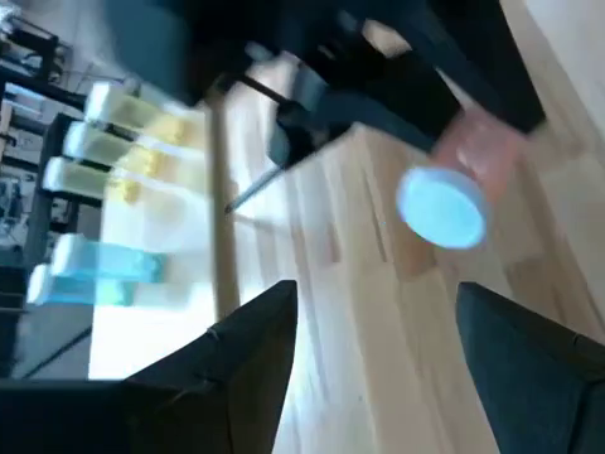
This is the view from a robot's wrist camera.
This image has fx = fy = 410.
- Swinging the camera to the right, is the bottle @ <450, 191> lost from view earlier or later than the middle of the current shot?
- later
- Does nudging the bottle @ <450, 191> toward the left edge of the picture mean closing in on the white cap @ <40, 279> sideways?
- yes
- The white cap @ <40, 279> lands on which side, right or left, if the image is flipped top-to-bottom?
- left
